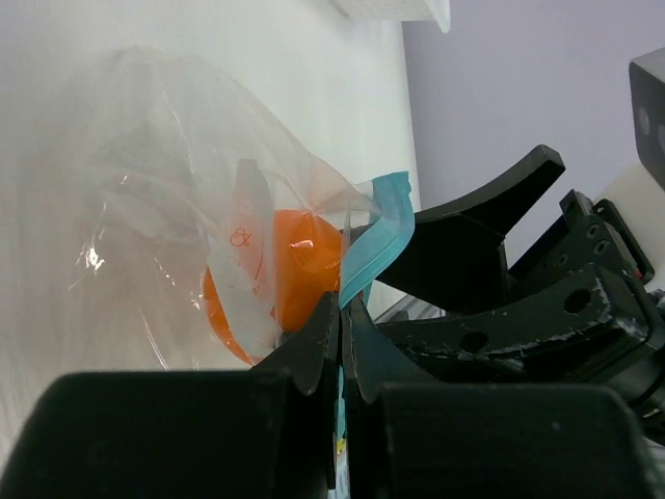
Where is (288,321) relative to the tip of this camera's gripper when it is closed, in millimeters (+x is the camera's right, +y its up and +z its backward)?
(-20, -9, -8)

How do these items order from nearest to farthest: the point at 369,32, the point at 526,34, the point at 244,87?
the point at 244,87, the point at 369,32, the point at 526,34

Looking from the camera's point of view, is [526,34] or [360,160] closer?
[360,160]

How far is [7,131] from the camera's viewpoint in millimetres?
154

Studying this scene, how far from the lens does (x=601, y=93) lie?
584mm

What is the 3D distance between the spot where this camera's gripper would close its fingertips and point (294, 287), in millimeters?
20

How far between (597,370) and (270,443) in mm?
114

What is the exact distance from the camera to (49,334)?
6.41 inches

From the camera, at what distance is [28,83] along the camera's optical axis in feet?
0.530

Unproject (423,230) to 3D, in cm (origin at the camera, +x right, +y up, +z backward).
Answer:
(4.3, 1.0, -20.3)

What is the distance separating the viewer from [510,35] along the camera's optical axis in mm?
625

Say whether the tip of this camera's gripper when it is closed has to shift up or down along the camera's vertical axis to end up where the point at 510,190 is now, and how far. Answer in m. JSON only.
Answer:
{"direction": "up", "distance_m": 0.046}

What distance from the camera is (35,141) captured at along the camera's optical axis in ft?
0.534

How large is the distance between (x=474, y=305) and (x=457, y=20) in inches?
24.30

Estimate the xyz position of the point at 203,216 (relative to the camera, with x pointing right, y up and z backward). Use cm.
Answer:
(-8.0, 2.0, -24.0)

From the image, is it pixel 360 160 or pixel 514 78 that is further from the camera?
pixel 514 78

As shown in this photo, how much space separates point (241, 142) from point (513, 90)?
526mm

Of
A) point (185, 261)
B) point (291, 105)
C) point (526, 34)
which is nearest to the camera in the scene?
point (185, 261)

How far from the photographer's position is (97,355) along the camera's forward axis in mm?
180

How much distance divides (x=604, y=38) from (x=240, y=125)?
0.580 m

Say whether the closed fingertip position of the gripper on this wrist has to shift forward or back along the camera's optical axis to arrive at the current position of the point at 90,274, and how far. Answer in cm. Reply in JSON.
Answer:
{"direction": "forward", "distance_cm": 3.0}

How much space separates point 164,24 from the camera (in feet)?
0.736

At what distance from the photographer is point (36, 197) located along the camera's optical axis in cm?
16.2

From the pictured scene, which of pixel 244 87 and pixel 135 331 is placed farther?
pixel 244 87

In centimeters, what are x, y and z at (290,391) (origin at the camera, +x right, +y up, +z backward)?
(-0.5, -1.4, -3.9)

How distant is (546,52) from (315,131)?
45.3 cm

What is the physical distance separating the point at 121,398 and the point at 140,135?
20.5cm
